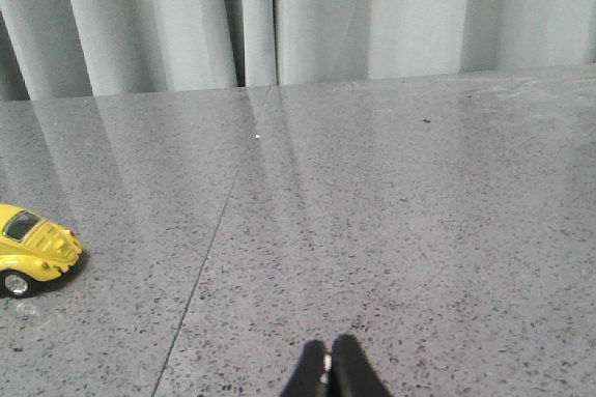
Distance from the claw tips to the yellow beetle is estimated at 0.22 metres.
